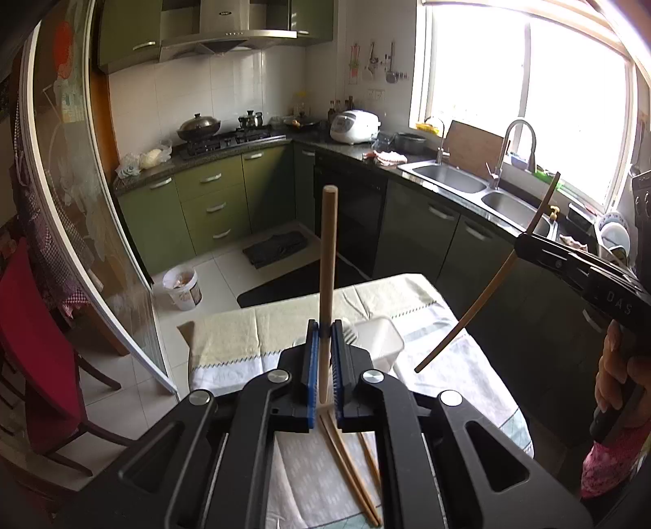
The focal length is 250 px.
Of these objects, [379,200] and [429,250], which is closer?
[429,250]

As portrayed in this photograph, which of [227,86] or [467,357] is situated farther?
[227,86]

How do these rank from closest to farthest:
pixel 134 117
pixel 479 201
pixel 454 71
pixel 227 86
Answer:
pixel 479 201, pixel 454 71, pixel 134 117, pixel 227 86

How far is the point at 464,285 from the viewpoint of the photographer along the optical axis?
0.987 m

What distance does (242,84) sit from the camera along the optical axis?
1.606 metres

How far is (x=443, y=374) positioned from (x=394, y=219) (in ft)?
2.958

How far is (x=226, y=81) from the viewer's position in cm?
151.0

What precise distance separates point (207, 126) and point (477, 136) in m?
1.697

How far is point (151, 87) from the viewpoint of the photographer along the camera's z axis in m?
1.172

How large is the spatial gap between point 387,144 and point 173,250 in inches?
63.51

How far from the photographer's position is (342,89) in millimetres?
1685

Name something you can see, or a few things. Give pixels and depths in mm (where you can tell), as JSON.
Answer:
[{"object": "red chair", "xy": [36, 346]}, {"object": "black fork", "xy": [349, 334]}, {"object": "white plastic utensil holder", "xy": [376, 339], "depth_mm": 328}, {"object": "wooden chopstick", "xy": [327, 252]}, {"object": "pale patterned tablecloth", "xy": [228, 346], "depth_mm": 482}, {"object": "sliding glass door", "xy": [81, 224]}]

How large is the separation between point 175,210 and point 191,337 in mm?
1256

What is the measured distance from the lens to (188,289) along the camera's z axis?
4.459 ft

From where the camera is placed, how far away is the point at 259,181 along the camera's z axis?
1.687m

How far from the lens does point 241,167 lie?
1.539m

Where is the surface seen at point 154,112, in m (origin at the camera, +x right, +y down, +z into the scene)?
(-1.288, -1.182, 1.310)

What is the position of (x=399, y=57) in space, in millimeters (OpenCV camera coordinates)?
(516, -1422, 1197)
